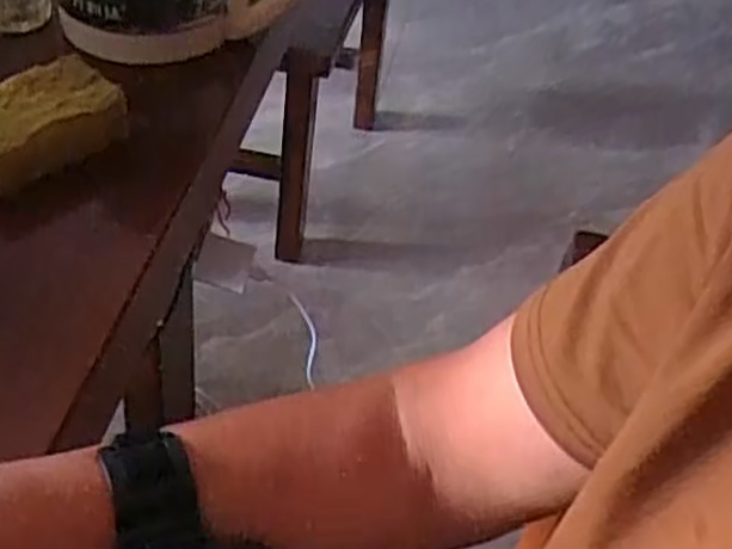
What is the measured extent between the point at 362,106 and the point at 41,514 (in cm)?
189.1

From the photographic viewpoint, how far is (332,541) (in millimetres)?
403

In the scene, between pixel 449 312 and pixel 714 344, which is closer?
pixel 714 344

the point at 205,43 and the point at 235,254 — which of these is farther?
the point at 235,254

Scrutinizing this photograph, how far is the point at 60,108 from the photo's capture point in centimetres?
55.7

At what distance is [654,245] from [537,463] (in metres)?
0.10

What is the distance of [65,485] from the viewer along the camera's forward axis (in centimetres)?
36.2

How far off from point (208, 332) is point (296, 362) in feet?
0.57

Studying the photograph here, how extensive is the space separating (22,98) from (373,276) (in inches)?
41.56

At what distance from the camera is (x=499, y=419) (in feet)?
1.24

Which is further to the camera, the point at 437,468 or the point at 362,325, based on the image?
the point at 362,325

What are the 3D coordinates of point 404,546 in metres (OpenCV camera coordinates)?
(0.016, 0.122, 0.412)

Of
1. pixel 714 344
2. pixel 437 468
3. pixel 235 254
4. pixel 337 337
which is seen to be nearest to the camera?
pixel 714 344

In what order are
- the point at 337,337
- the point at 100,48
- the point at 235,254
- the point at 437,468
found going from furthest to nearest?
1. the point at 337,337
2. the point at 235,254
3. the point at 100,48
4. the point at 437,468

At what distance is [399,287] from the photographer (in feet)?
5.15

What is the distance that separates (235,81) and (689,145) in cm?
177.7

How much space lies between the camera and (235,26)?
27.25 inches

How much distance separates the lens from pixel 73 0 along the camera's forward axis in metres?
0.64

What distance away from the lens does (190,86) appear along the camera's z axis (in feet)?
2.28

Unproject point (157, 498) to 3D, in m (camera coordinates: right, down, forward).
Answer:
(-0.091, 0.097, 0.377)

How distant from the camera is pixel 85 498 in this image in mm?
363

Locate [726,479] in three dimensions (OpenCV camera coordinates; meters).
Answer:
(0.112, 0.064, 0.307)

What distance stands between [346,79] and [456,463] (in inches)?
64.67
